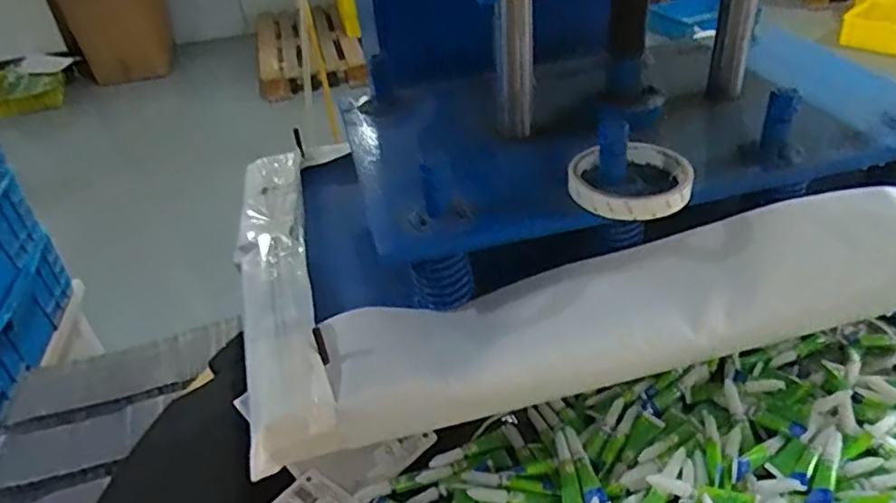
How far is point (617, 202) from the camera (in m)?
0.482
